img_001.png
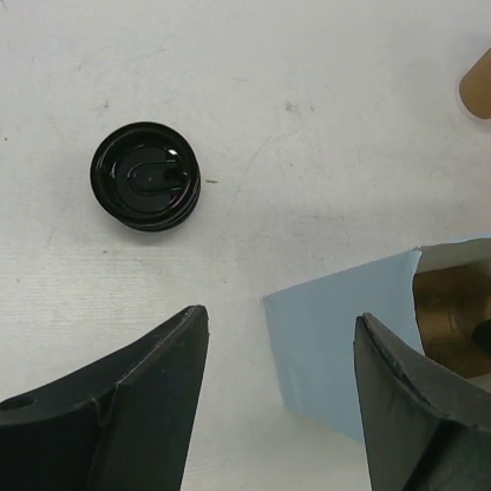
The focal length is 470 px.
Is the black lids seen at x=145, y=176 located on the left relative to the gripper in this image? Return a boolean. True
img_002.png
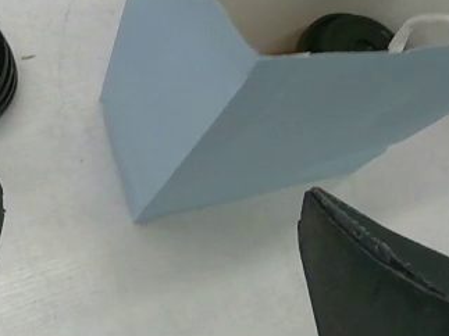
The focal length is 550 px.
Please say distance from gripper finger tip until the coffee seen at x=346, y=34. Looks like 28.5 centimeters.
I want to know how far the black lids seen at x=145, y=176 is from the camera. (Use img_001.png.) It's 40.4 centimeters away.
